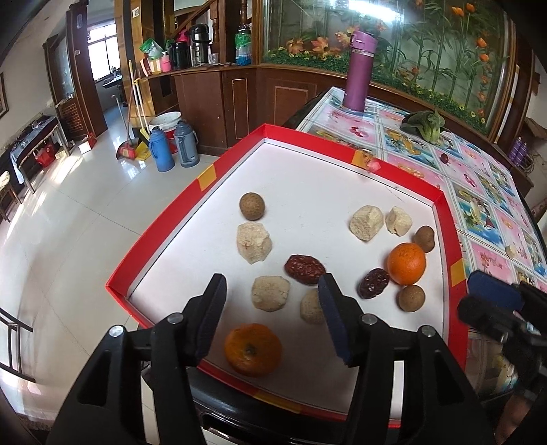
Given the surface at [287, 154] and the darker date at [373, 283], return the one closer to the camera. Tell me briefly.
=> Looks like the darker date at [373, 283].
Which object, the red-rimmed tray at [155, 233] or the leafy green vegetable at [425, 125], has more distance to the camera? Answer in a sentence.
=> I'd go with the leafy green vegetable.
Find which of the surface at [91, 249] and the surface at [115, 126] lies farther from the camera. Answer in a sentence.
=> That's the surface at [115, 126].
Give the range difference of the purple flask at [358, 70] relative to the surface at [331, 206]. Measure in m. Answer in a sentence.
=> I'd say 0.179 metres.
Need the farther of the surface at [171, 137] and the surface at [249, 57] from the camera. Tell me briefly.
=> Farther: the surface at [171, 137]
